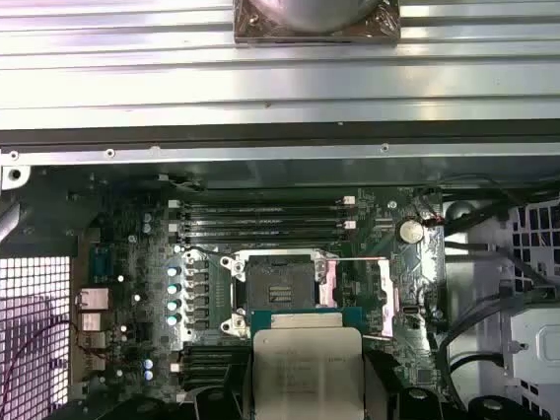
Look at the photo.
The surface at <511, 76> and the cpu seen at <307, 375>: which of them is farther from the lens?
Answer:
surface at <511, 76>
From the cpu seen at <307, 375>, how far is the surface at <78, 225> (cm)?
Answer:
21.5
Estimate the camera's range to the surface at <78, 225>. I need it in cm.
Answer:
28.7
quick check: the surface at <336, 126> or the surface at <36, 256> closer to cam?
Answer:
surface at <336, 126>
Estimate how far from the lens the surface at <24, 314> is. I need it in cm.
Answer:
25.4
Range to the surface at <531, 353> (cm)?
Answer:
24.8
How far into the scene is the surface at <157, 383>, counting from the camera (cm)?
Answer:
33.2
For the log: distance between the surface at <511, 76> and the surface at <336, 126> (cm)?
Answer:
26.9
